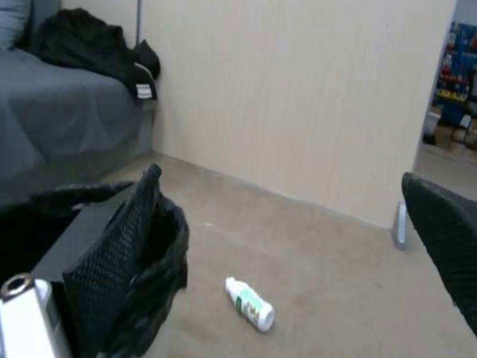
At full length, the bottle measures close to 14.3 cm.
